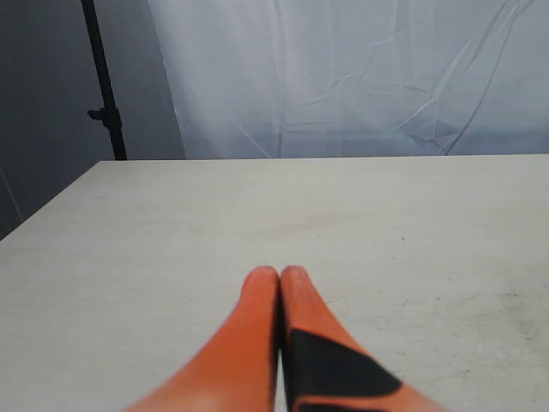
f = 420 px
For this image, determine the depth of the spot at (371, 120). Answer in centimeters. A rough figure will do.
73cm

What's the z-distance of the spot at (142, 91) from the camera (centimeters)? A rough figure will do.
76cm

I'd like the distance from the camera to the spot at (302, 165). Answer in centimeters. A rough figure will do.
68cm

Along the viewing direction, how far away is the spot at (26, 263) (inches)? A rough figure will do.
20in

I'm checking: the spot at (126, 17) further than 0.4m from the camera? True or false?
True

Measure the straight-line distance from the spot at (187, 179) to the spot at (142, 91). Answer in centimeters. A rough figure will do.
21cm

